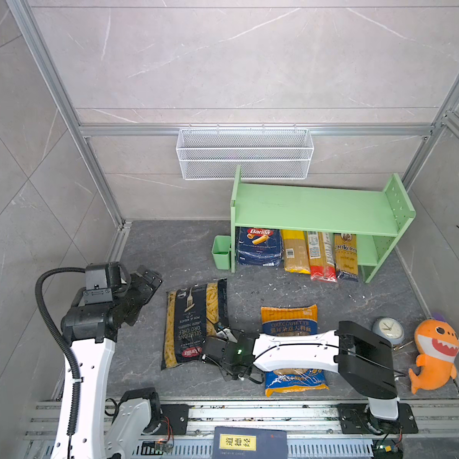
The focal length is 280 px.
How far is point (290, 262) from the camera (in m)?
0.891
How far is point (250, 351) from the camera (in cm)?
57.8
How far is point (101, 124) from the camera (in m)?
0.923
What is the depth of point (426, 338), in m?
0.817
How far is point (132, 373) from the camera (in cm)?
83.2
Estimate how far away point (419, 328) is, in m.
0.844
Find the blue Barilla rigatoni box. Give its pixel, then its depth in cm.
(261, 246), 90.0 cm
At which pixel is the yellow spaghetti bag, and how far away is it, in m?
(295, 242), 0.955 m
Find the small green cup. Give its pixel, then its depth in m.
(221, 249), 1.090 m
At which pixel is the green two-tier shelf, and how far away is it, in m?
(365, 213), 0.921 m
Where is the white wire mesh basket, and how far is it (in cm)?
(264, 157), 90.0 cm
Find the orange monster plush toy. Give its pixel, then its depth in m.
(437, 341), 0.801 m
